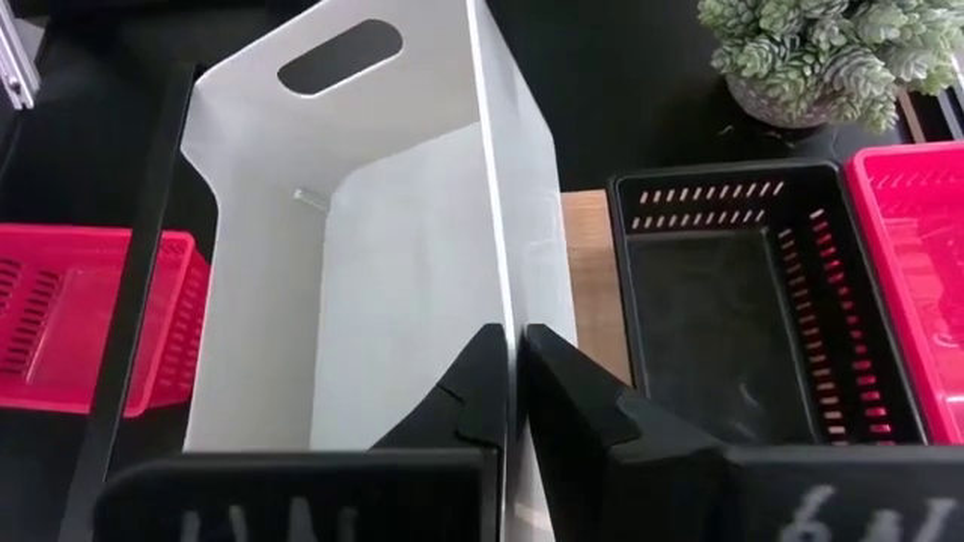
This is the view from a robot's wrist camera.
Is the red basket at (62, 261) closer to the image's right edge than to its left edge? no
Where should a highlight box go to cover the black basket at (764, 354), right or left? right
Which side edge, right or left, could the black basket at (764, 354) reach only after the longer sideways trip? left
